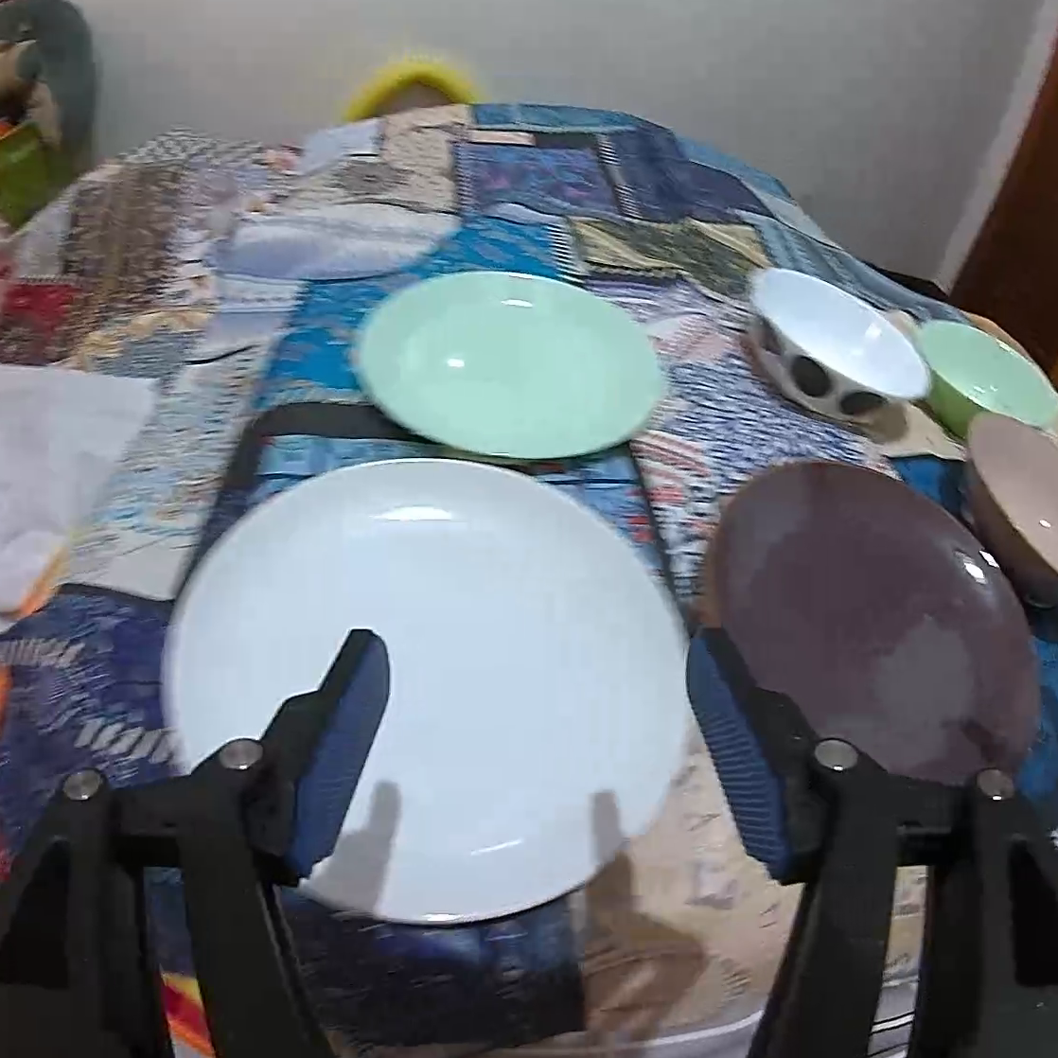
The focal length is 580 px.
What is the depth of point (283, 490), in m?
0.26
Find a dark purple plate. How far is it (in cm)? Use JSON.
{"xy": [872, 610], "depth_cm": 24.0}
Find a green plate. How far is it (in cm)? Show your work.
Position in the image: (512, 374)
Edge pixels: (352, 344), (665, 388)
Size in the image = √((665 − 352)² + (388 − 344)²) = 316 px
Actual size ≈ 18.7 cm
Depth = focal length × actual size ÷ size in the image = 580 × 18.7 ÷ 316 = 34.3 cm
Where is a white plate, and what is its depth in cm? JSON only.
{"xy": [436, 686], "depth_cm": 20.8}
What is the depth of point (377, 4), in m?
0.99
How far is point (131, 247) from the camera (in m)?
0.62
